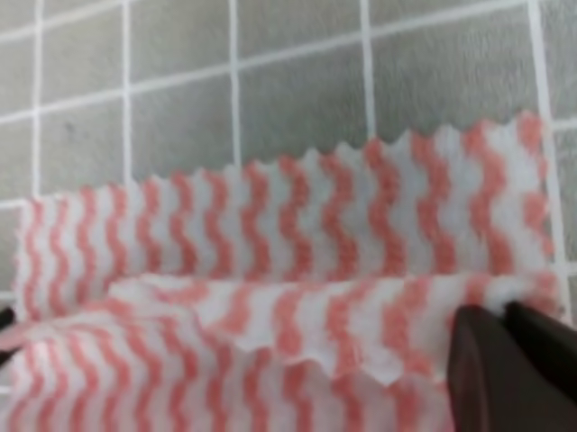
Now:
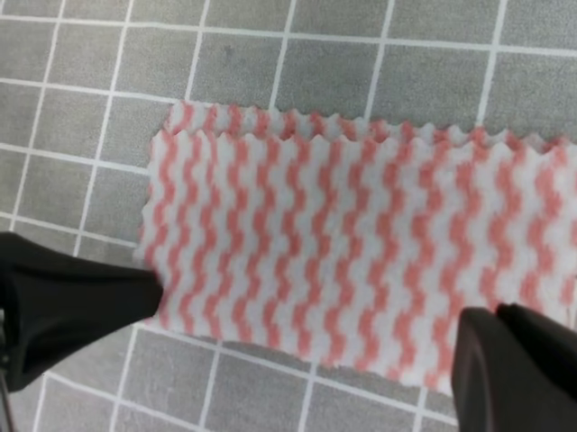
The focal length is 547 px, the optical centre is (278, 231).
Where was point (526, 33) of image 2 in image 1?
[400, 5]
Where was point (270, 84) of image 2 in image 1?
[121, 152]
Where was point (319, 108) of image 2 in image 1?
[182, 165]
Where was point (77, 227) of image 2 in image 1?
out of view
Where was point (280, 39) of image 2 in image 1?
[121, 97]
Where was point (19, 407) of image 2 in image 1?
out of view
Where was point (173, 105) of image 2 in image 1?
[22, 208]
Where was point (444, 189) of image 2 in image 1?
[350, 230]
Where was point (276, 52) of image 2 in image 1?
[119, 114]
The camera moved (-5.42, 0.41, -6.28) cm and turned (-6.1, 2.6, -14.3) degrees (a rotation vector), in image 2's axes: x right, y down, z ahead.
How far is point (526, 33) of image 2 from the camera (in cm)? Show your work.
Match in image 1: (400, 5)
Lens distortion: small
With the camera's turn undone = (400, 5) rotated by (6.1, -2.6, 14.3) degrees = (441, -27)
Shift in x = 441 - 526 = -85 px
Pixels from centre = 441 - 278 = 163 px
Depth = (focal length * move right - pixels from centre * move ahead) / shift = (547 * (-5.42) - 163 * (-6.28)) / (-85) = (-2964.74 - (-1023.64)) / (-85) = -1941.1 / (-85) = 22.8 cm
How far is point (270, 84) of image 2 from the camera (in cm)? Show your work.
Match in image 1: (121, 152)
Lens distortion: small
With the camera's turn undone = (121, 152) rotated by (6.1, -2.6, 14.3) degrees = (123, 49)
Shift in x = 123 - 270 = -147 px
Pixels from centre = 123 - 278 = -155 px
Depth = (focal length * move right - pixels from centre * move ahead) / shift = (547 * (-5.42) - (-155) * (-6.28)) / (-147) = (-2964.74 - 973.4) / (-147) = -3938.14 / (-147) = 26.8 cm
